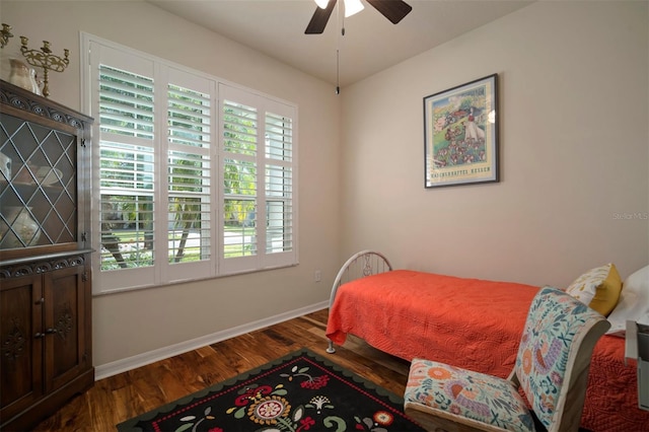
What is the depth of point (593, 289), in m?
1.554
